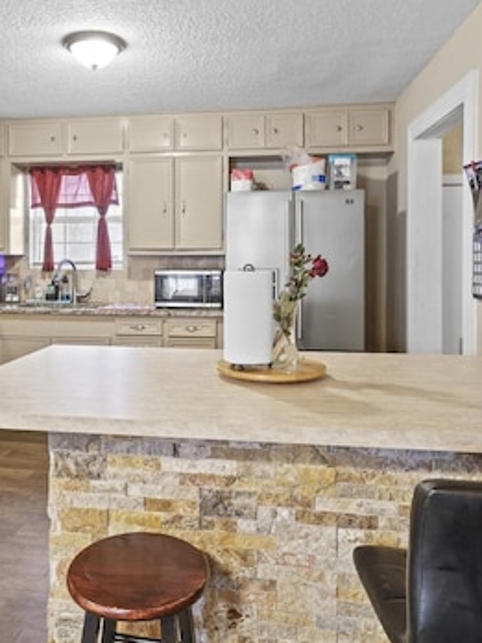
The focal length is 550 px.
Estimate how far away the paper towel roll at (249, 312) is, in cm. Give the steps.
Opposite edges: (250, 268), (248, 367)
Real size ≈ 28.8 cm
Size in pixels = √((250 − 248)² + (367 − 268)²) = 99 px
Depth = focal length × real size / size in pixels = 550 × 28.8 / 99 = 160.0 cm
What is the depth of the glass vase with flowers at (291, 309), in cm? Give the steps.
Opposite edges: (304, 247), (272, 368)
Real size ≈ 37.8 cm
Size in pixels = √((304 − 272)² + (368 − 247)²) = 125 px
Depth = focal length × real size / size in pixels = 550 × 37.8 / 125 = 166.3 cm
